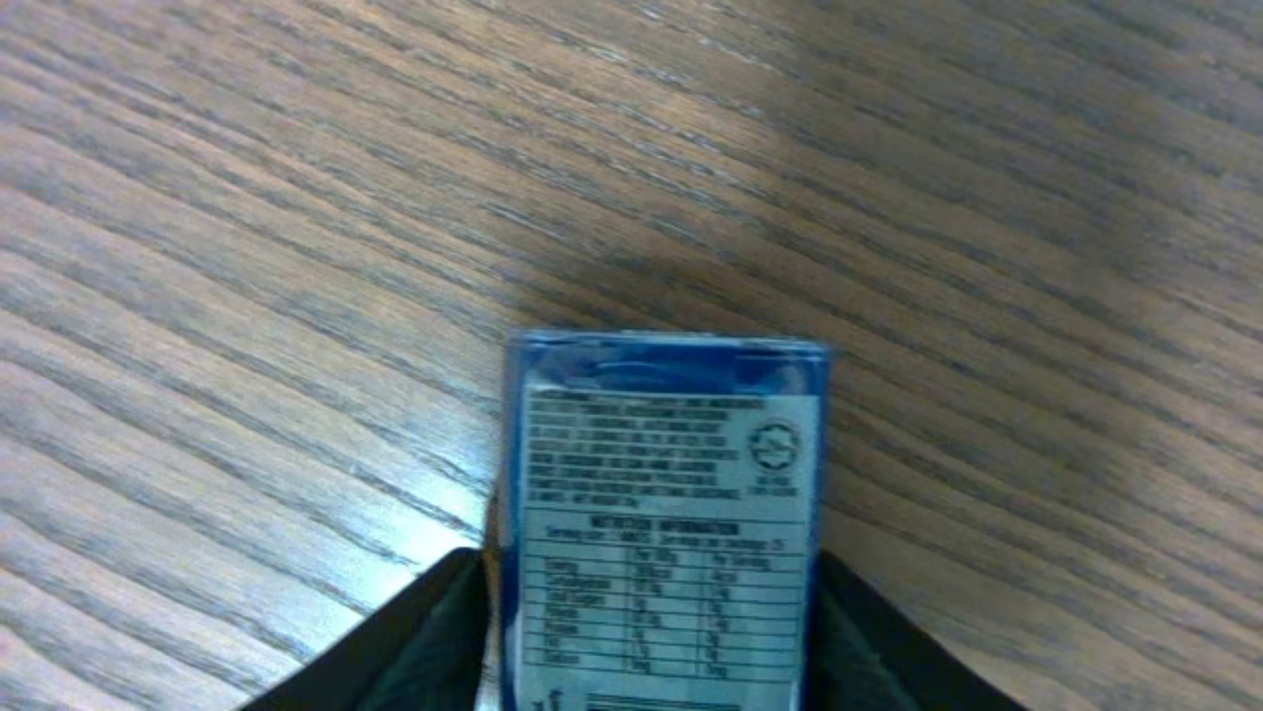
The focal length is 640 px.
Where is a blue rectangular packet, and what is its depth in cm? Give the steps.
Location: (669, 465)
Endpoints: (504, 518), (817, 531)
Apparent size = sqrt((817 - 504)**2 + (531 - 518)**2) = 313 px
Physical size ~ 3.7 cm
Distance = focal length * physical size / apparent size = 640 * 3.7 / 313 = 7.6 cm
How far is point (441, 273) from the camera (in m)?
0.098
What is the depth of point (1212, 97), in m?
0.089
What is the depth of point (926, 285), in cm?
9.4
